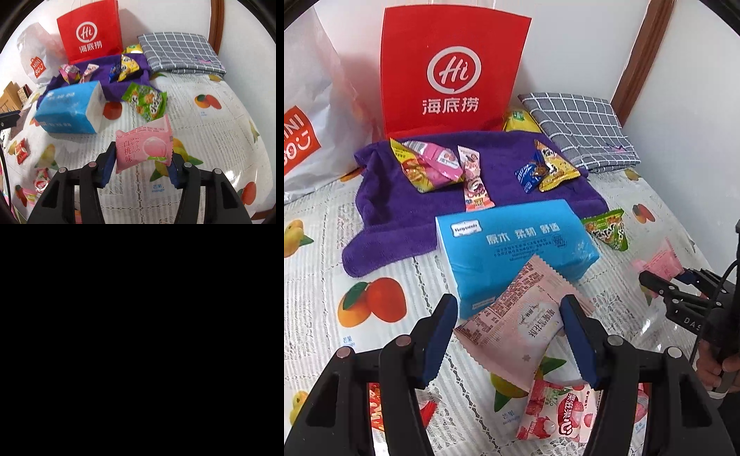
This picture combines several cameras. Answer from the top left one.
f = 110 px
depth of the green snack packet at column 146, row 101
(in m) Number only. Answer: 0.179
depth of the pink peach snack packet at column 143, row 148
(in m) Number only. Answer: 0.089
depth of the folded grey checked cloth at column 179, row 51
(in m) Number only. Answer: 0.325
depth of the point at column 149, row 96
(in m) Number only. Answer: 0.179
